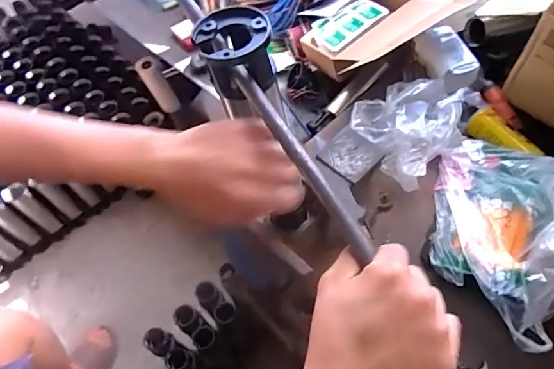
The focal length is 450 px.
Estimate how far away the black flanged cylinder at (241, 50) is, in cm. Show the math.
Edge pixels: (233, 6), (233, 100)
Real size ≈ 9.2 cm
Apparent size = 100 - 6 = 94 px
Depth = focal length · real size / apparent size = 450 · 9.2 / 94 = 44.0 cm
